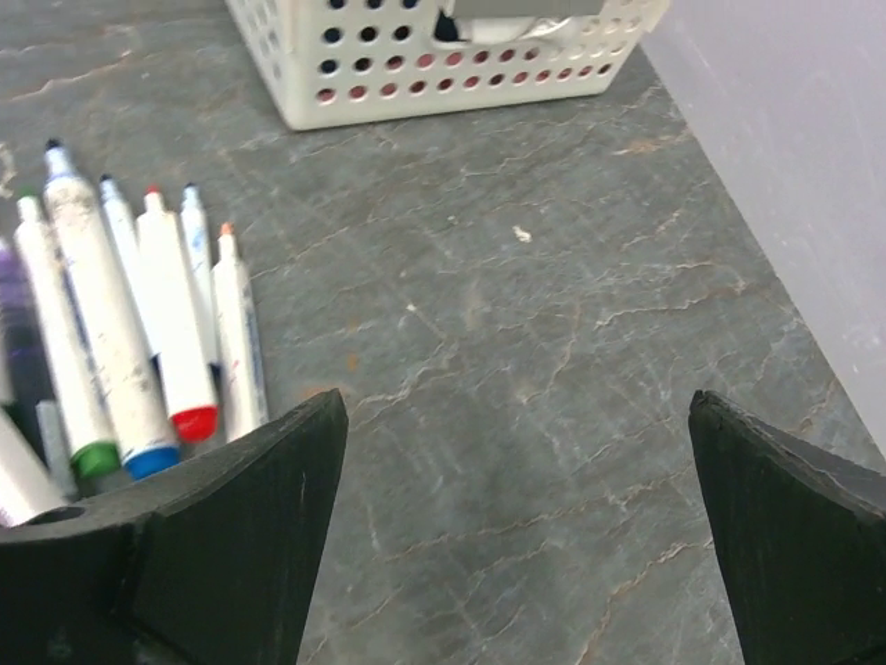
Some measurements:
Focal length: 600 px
fingertips to the long white plastic pen barrels, forward component along the tool axis only?
Options: 7.7 cm | 4.8 cm
-> 4.8 cm
how far do the fingers have to go forward to get to the white plastic basket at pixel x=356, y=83
Options: 16.7 cm | 32.2 cm
-> 16.7 cm
How should I move, left or right, to get my gripper in line with the long white plastic pen barrels?
Options: left | right
-> left
For alignment with the white plastic basket, would you move the gripper left or right?
Options: right | left
-> left
